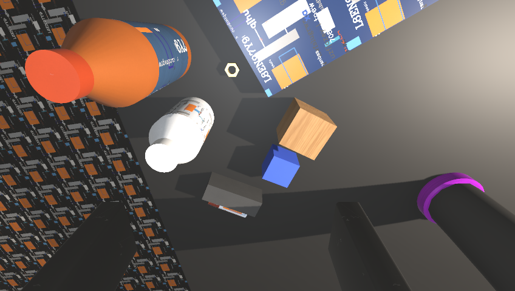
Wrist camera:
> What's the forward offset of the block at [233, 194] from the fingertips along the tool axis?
roughly 0.211 m
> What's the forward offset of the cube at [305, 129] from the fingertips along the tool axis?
roughly 0.194 m
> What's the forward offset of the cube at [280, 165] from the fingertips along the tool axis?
roughly 0.206 m
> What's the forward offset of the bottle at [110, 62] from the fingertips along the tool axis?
roughly 0.096 m
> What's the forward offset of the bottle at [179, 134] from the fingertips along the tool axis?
roughly 0.144 m
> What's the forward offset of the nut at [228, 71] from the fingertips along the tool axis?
roughly 0.237 m
